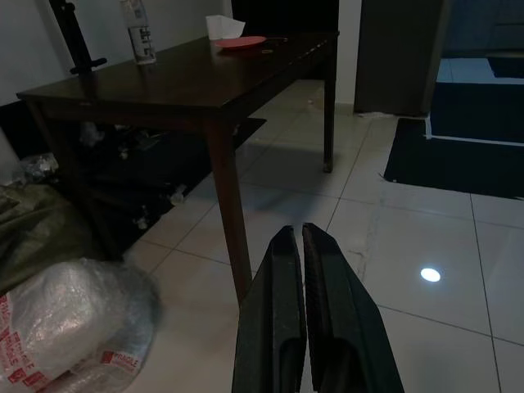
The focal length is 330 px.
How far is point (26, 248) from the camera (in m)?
0.918
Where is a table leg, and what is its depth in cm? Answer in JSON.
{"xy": [328, 83], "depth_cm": 150.7}
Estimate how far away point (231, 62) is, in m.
1.035
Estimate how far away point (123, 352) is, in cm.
91.9
